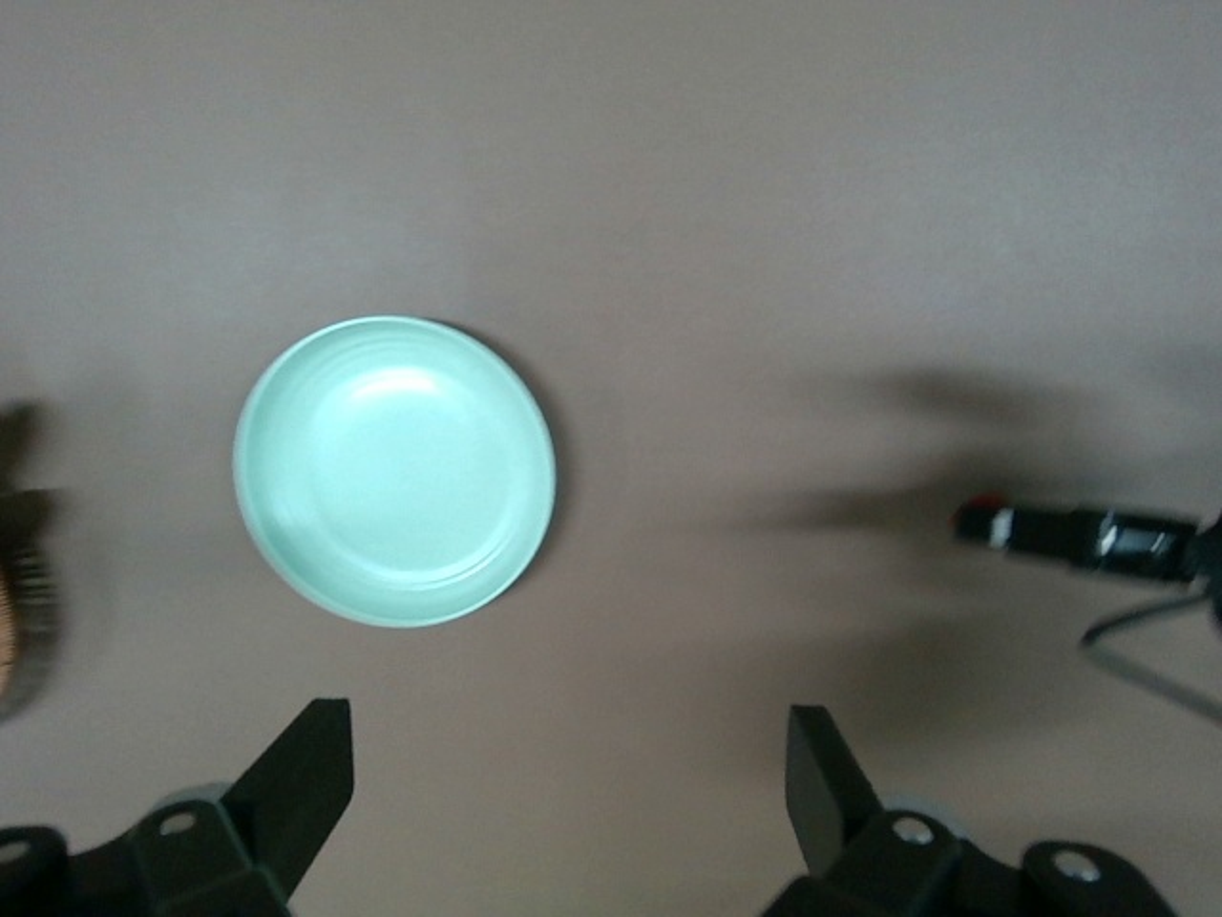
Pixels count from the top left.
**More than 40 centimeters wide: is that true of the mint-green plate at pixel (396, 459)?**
No

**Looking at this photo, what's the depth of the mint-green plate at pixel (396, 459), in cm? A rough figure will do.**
48

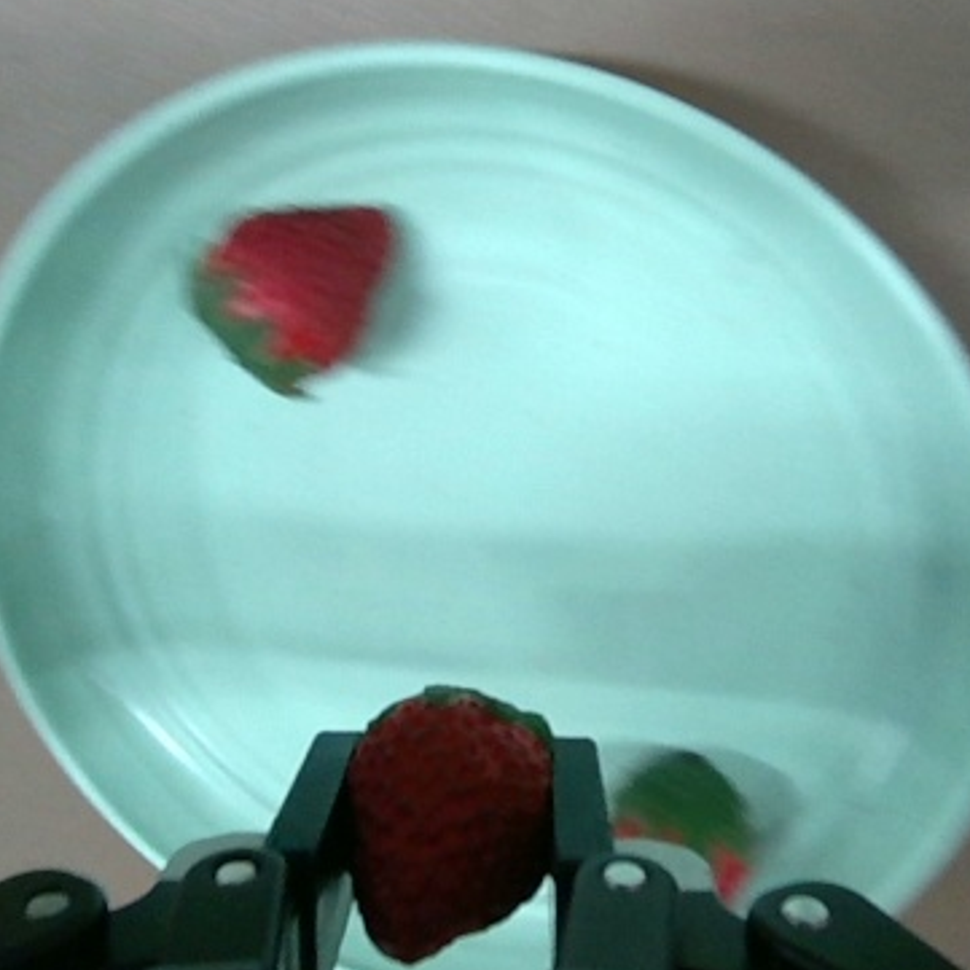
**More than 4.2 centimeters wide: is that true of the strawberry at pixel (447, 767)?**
No

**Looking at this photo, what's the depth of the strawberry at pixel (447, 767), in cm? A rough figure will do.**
13

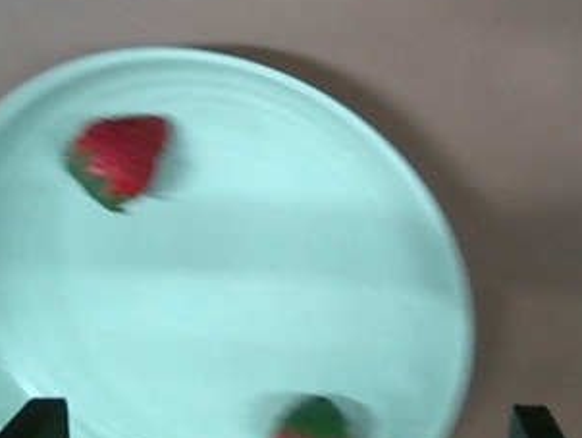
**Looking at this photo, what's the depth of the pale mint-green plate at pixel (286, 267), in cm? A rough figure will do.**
28

